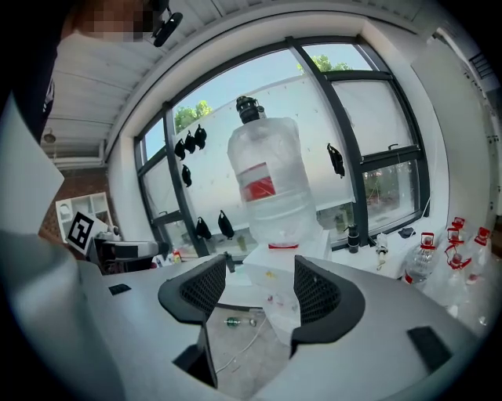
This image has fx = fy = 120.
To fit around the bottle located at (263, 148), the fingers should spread 22 centimetres.
